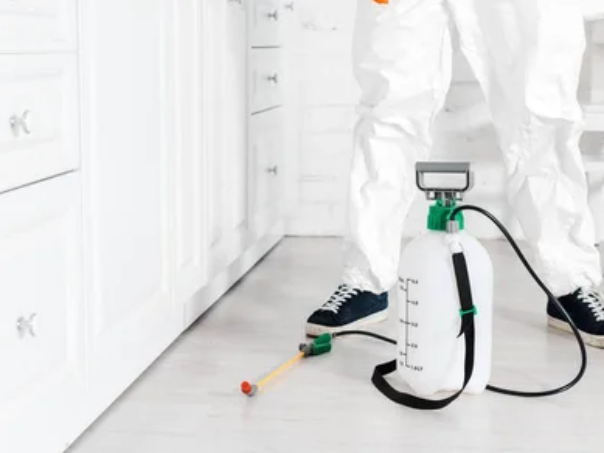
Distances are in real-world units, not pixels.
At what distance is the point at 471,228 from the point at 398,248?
1161 millimetres

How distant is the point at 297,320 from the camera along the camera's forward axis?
7.72 ft

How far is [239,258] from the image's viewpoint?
9.06 feet

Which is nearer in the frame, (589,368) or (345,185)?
(589,368)

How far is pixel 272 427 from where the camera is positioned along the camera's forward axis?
1.67 m

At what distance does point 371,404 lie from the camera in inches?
70.2

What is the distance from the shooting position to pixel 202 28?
7.08ft

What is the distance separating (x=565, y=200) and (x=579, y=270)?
0.15m

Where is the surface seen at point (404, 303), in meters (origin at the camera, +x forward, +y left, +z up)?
(1.76, -0.16, -0.12)

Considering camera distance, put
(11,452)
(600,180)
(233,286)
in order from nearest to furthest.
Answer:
1. (11,452)
2. (233,286)
3. (600,180)

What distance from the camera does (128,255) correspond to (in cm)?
174

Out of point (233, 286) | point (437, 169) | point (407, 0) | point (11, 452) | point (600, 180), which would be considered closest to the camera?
point (11, 452)

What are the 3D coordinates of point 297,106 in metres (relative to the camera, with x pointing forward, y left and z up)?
(3.33, 0.01, 0.36)

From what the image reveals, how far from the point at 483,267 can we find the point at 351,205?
1.55 feet

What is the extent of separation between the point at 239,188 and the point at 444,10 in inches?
27.7

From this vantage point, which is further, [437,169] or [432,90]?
[432,90]

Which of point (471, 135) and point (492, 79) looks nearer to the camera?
point (492, 79)

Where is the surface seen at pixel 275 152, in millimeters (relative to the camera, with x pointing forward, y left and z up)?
(2991, 71, 198)

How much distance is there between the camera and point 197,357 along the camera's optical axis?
205 centimetres

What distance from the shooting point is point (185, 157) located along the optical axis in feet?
6.76

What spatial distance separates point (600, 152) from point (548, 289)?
121 centimetres

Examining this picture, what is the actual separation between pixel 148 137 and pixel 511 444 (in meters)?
0.75

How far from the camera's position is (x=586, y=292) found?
2.20 m
